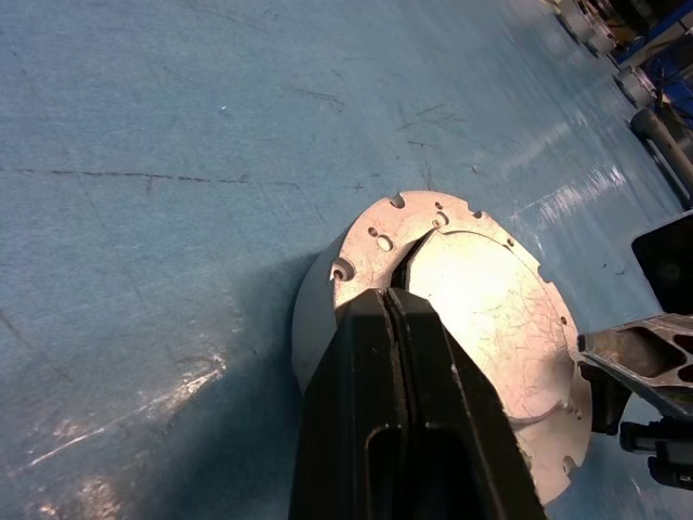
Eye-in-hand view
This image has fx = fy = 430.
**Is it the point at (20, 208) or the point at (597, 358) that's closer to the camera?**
The point at (20, 208).

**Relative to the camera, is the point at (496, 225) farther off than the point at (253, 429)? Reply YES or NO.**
YES.

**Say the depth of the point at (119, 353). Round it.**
0.10 metres.

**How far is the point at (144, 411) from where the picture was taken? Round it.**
0.10 metres.

